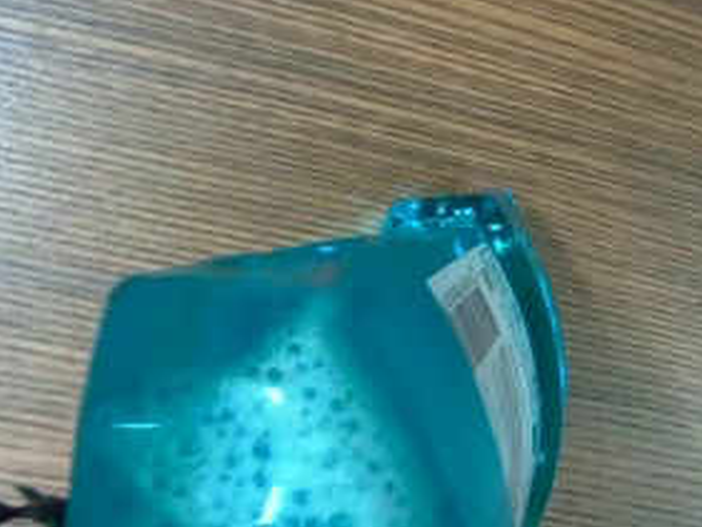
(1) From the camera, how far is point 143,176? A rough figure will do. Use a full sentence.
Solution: Measured from the camera, point 143,176 is 20 cm away.
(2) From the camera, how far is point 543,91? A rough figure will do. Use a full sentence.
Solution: Measured from the camera, point 543,91 is 19 cm away.
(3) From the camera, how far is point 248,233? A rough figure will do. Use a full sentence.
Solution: Measured from the camera, point 248,233 is 20 cm away.
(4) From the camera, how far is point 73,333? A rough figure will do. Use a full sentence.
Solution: Measured from the camera, point 73,333 is 20 cm away.
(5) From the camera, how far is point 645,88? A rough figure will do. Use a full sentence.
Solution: Measured from the camera, point 645,88 is 19 cm away.
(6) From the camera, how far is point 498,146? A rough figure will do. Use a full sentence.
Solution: Measured from the camera, point 498,146 is 19 cm away.
